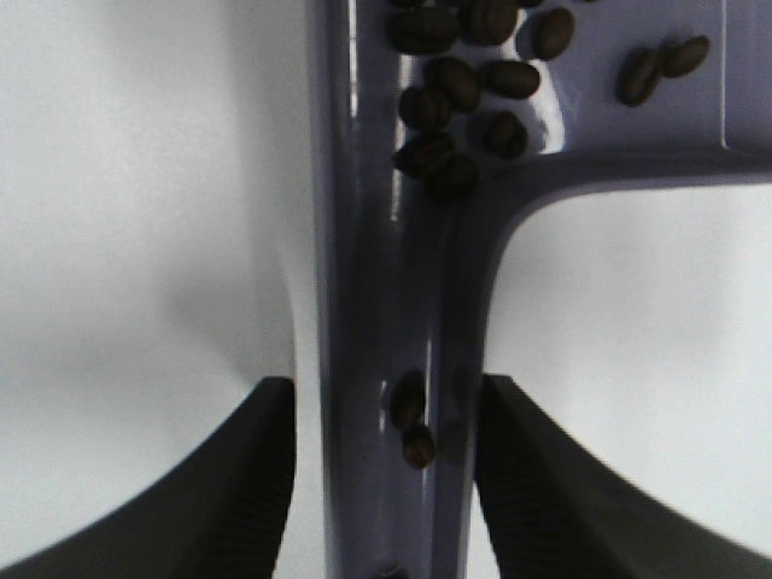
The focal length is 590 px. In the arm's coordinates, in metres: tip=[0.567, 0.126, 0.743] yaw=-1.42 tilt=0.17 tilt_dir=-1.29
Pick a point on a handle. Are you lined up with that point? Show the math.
Handle: pixel (386, 302)
Where the gripper would land: (373, 386)
Gap right in the picture: about 0.002 m
Gap up in the picture: about 0.020 m
Picture right, in the arm's axes = (cos(yaw), sin(yaw)) = (cos(-1.42), sin(-1.42)) = (0.150, -0.989)
Picture up, in the arm's axes = (-sin(yaw), cos(yaw)) = (0.989, 0.150)
Move = gap right * picture right + gap up * picture up = 0.002 * (0.150, -0.989) + 0.020 * (0.989, 0.150) = (0.020, 0.001) m
New position = tip + move = (0.567, 0.126) + (0.020, 0.001) = (0.587, 0.127) m
Length of the move = sqrt(0.020^2 + 0.001^2) = 0.02002 m
Lined up (within 0.02 m)? 0.02002 >= 0.02, so no
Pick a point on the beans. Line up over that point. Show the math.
Beans: pixel (465, 86)
Where the gripper would land: (373, 386)
Gap right in the picture: about 0.016 m
Gap up in the picture: about 0.064 m
Picture right, in the arm's axes = (cos(yaw), sin(yaw)) = (cos(-1.42), sin(-1.42)) = (0.150, -0.989)
Picture up, in the arm's axes = (-sin(yaw), cos(yaw)) = (0.989, 0.150)
Move = gap right * picture right + gap up * picture up = 0.016 * (0.150, -0.989) + 0.064 * (0.989, 0.150) = (0.066, -0.006) m
New position = tip + move = (0.567, 0.126) + (0.066, -0.006) = (0.633, 0.120) m
Length of the move = sqrt(0.066^2 + (-0.006)^2) = 0.066 m
Lined up before the move (within 0.02 m)? 0.066 >= 0.02, so no
